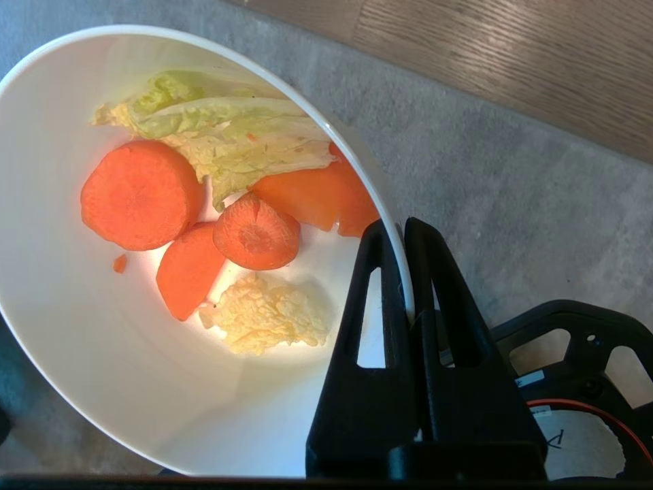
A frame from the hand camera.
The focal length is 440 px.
Out of the spot at pixel (317, 40) and the spot at pixel (7, 50), closest to the camera is the spot at pixel (317, 40).
From the viewpoint of this photo, the spot at pixel (624, 140) is 599 mm away.
From the spot at pixel (317, 40) to the spot at pixel (7, 50) it is 577 mm.
The estimated depth of the spot at pixel (547, 186) from the camera is 639 mm.
